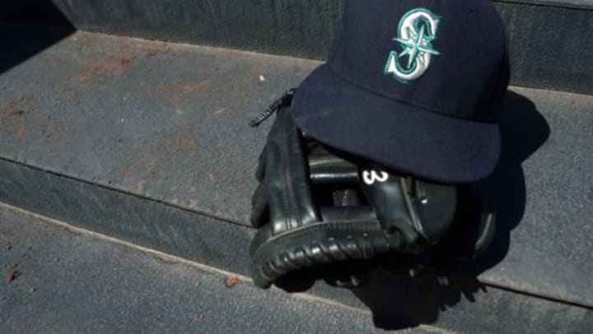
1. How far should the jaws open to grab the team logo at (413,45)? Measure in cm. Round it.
4 cm.
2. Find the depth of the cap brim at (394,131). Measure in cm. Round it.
71 cm.
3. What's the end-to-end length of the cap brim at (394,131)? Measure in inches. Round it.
7 in.
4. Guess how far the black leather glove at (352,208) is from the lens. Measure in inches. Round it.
30 in.
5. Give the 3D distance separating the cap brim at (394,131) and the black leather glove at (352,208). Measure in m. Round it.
0.09 m.
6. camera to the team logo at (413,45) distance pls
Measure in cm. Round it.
71 cm.
